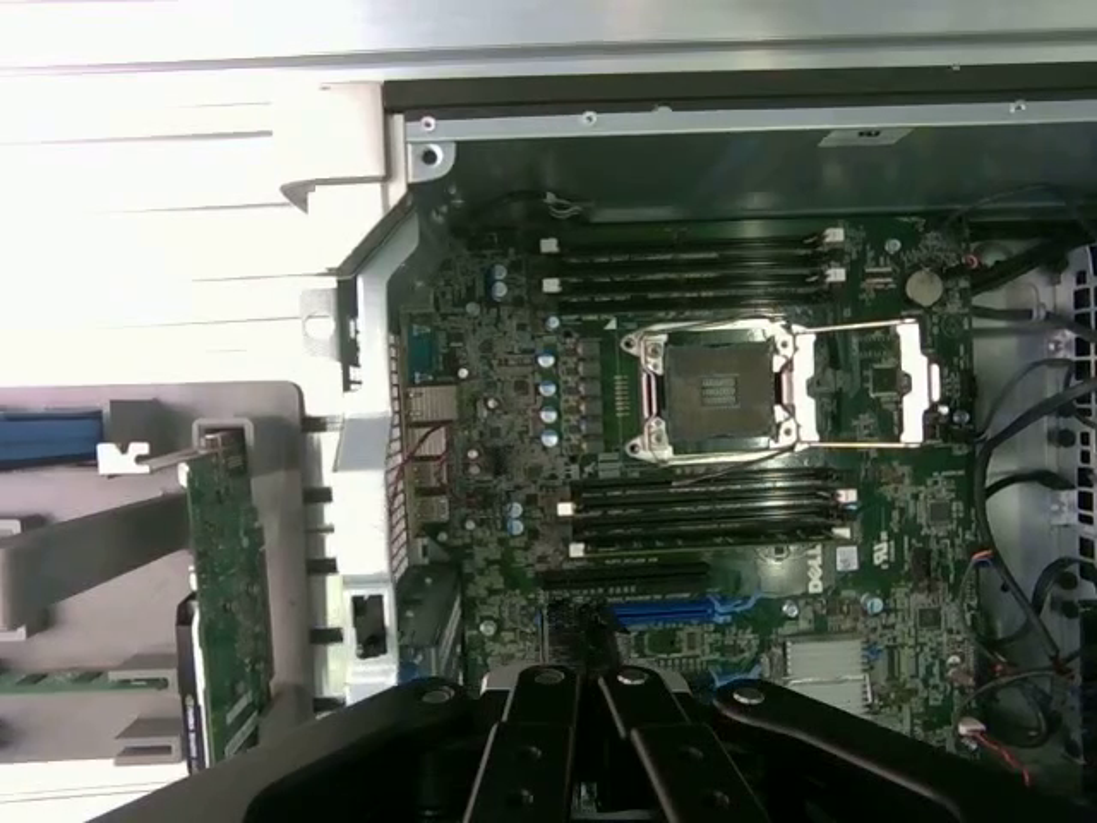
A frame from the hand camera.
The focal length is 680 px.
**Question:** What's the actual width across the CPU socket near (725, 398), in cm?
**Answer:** 6.9 cm.

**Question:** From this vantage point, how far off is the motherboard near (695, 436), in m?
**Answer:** 0.361 m.

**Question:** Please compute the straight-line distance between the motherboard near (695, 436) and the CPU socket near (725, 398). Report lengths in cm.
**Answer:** 2.6 cm.

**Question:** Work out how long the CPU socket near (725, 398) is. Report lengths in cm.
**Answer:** 14.1 cm.

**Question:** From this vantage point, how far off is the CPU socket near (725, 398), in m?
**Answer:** 0.361 m.

